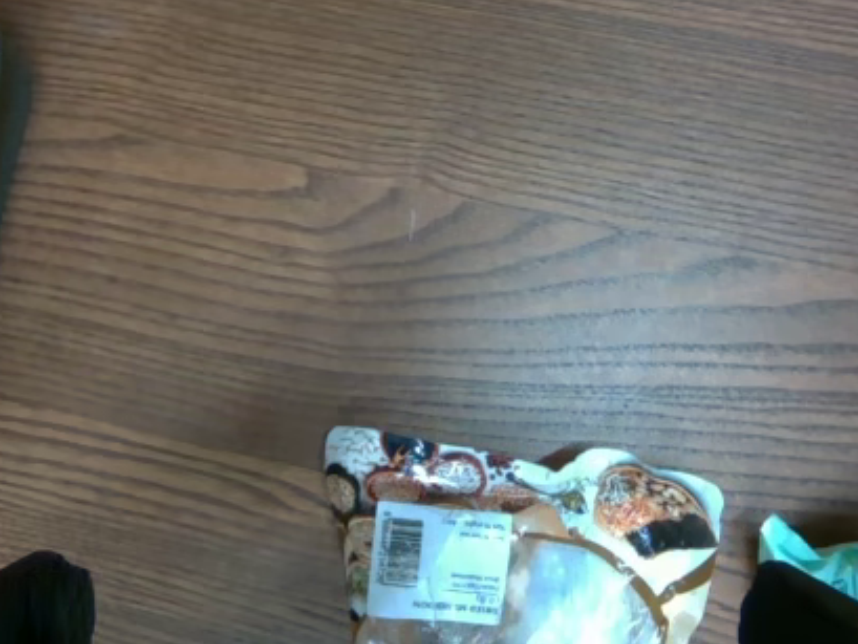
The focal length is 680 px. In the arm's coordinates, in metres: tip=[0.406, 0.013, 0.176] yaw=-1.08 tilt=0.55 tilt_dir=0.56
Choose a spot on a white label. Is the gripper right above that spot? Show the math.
White label: at (439, 546)
Going straight down, the gripper lands at: (422, 483)
Gap right in the image ~ 0.006 m
Gap up in the image ~ -0.020 m
Image right, in the arm's axes = (cos(yaw), sin(yaw)) = (cos(-1.08), sin(-1.08)) = (0.471, -0.882)
Image up, in the arm's axes = (-sin(yaw), cos(yaw)) = (0.882, 0.471)
Move = gap right * image right + gap up * image up = 0.006 * (0.471, -0.882) + (-0.020) * (0.882, 0.471) = (-0.015, -0.015) m
Target = tip + move = (0.406, 0.013) + (-0.015, -0.015) = (0.391, -0.002) m
Distance to move = sqrt((-0.015)**2 + (-0.015)**2) = 0.021 m
Lined up (within 0.02 m)? 0.021 >= 0.02, so no
